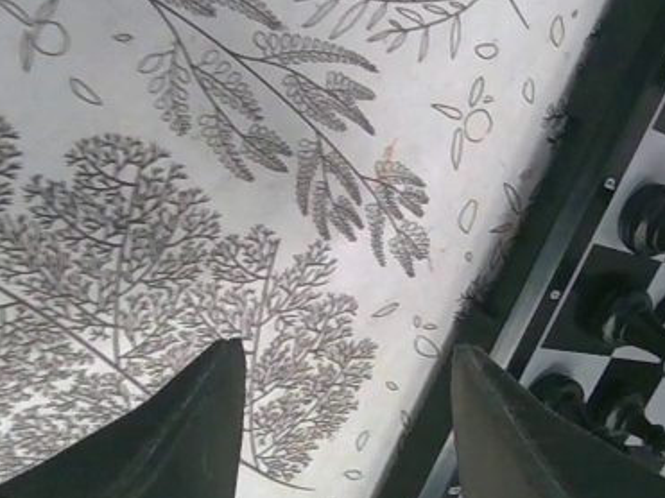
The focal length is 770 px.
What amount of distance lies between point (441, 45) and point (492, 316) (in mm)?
73

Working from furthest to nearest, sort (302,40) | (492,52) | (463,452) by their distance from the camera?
(492,52) → (302,40) → (463,452)

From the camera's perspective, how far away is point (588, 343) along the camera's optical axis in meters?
0.21

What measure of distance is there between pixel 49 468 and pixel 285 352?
10.2 centimetres

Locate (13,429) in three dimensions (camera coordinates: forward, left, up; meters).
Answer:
(0.163, 0.066, -0.038)

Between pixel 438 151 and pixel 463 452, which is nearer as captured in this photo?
pixel 463 452

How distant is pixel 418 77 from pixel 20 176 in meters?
0.08

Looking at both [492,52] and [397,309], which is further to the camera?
[397,309]

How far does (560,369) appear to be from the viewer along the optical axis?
0.698 ft

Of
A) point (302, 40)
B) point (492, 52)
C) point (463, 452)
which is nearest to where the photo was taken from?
point (463, 452)

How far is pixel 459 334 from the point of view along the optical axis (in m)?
0.21

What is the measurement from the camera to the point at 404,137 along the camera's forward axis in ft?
0.58

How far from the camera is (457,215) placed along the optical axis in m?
0.19

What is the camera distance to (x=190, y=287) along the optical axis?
16.7 cm

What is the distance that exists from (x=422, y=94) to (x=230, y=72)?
0.05m

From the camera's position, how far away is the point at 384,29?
0.528 ft

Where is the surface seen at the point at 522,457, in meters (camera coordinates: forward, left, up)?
(0.088, -0.022, -0.024)

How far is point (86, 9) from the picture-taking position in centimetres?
13.4

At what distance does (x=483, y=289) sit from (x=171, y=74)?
0.345ft

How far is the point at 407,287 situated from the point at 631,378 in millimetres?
86

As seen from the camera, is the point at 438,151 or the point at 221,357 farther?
the point at 438,151

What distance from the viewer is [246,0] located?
0.14 m

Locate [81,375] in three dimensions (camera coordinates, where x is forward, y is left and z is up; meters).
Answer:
(0.164, 0.053, -0.027)
